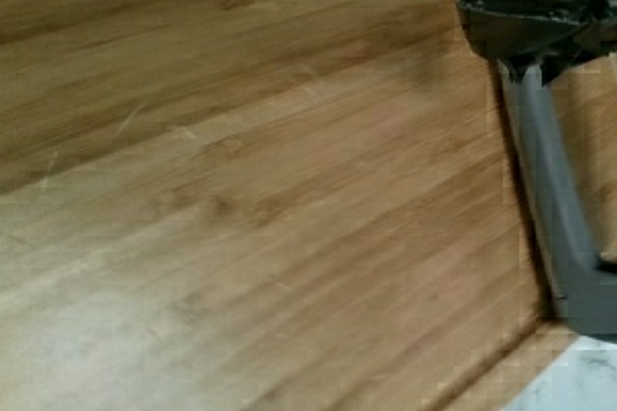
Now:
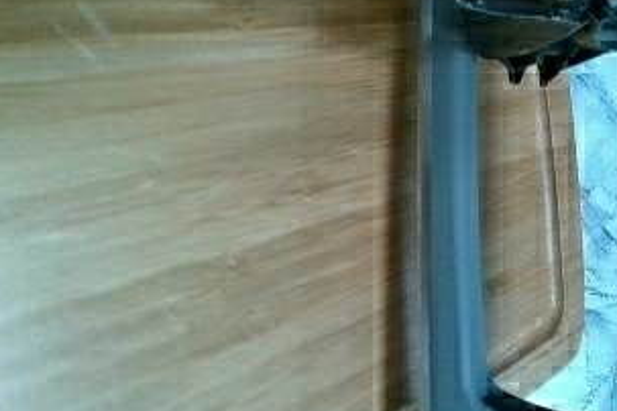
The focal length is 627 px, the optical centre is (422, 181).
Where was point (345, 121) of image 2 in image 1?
[465, 98]
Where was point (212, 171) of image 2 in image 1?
[393, 150]
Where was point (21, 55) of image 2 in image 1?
[280, 106]
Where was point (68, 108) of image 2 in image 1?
[309, 130]
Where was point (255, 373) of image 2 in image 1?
[448, 273]
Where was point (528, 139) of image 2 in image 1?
[607, 77]
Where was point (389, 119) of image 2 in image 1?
[496, 89]
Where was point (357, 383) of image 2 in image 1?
[516, 274]
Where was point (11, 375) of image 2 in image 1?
[318, 286]
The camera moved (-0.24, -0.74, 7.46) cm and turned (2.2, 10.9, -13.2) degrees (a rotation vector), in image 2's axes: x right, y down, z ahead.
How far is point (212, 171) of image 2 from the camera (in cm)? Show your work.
Same point in image 1: (393, 150)
Lens distortion: small
Corrected for the turn = (393, 150) rotated by (-2.2, -10.9, 13.2) degrees = (277, 154)
Shift in x = 277 − 212 = 65 px
Pixels from centre = 277 − 422 = -145 px
Depth = (focal length × move right − pixels from centre × move ahead) ÷ shift = (627 × (-0.24) − (-145) × 7.46) ÷ 65 = (-150.48 − (-1081.7)) ÷ 65 = 931.22 ÷ 65 = 14.3 cm
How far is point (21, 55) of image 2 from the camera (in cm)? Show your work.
Same point in image 1: (280, 106)
Lens distortion: small
Corrected for the turn = (280, 106) rotated by (-2.2, -10.9, 13.2) degrees = (169, 80)
Shift in x = 169 − 21 = 148 px
Pixels from centre = 169 − 422 = -253 px
Depth = (focal length × move right − pixels from centre × move ahead) ÷ shift = (627 × (-0.24) − (-253) × 7.46) ÷ 148 = (-150.48 − (-1887.38)) ÷ 148 = 1736.9 ÷ 148 = 11.7 cm
